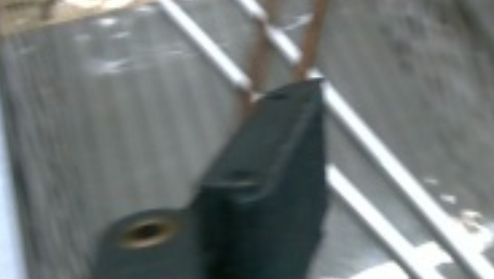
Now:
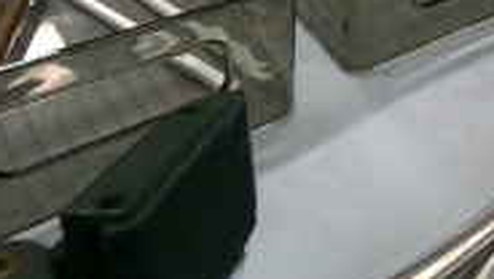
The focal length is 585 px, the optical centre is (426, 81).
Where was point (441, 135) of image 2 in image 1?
out of view
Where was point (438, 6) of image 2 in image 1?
out of view
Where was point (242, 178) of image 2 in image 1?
on the gripper
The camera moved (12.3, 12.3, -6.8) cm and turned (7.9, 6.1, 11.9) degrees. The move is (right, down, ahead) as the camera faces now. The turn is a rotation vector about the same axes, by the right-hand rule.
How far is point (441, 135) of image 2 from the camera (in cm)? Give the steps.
Match in image 1: out of view, so can't triangulate
Depth by eye ≈ 27.7 cm
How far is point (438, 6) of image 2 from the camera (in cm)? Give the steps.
Match in image 1: out of view, so can't triangulate
Depth by eye ≈ 30.2 cm
